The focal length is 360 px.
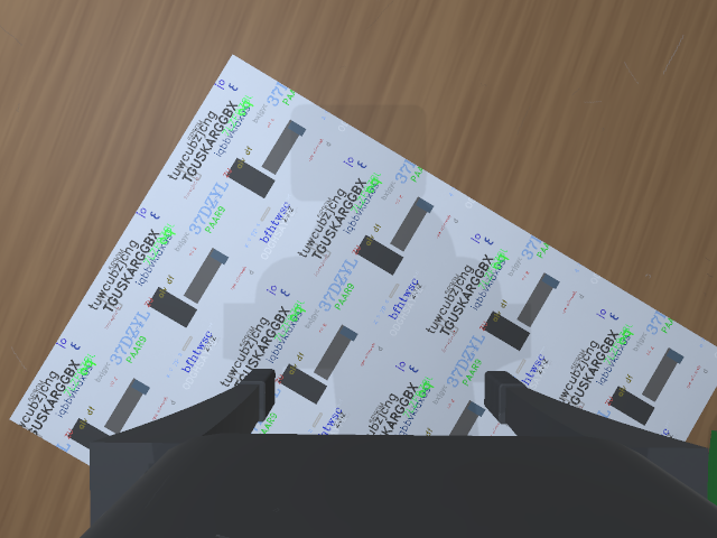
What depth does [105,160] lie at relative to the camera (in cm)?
17.8

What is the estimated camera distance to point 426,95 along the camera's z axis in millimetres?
182

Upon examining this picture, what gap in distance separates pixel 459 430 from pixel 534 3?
220mm

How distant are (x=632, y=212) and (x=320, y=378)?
17.9cm

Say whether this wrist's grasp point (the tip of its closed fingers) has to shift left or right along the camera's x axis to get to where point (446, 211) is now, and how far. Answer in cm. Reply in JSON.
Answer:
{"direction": "right", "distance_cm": 3.5}

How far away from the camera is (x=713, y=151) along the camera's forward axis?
18.5cm

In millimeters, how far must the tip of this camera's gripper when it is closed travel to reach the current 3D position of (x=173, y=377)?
102

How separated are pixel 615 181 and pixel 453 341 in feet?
0.383

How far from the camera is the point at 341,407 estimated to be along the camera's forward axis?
17.9 centimetres

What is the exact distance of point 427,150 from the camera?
0.182 m

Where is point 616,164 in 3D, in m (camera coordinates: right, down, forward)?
(0.132, -0.054, 0.184)

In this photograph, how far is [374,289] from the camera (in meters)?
0.180

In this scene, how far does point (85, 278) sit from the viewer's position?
0.581 feet

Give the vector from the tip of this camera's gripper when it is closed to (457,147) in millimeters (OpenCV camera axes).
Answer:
(41, -115, 21)

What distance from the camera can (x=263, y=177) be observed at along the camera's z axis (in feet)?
0.589

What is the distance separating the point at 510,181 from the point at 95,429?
240mm

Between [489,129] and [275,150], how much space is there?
0.356 ft

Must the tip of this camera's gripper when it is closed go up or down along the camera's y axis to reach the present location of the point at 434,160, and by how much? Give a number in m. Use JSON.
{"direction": "up", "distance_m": 0.108}

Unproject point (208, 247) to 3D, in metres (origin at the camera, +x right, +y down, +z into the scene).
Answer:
(-0.074, -0.011, 0.178)

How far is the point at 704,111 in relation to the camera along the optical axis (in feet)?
0.608

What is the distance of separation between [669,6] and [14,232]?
1.147ft

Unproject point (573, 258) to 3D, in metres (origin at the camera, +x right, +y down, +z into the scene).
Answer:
(0.109, -0.005, 0.183)
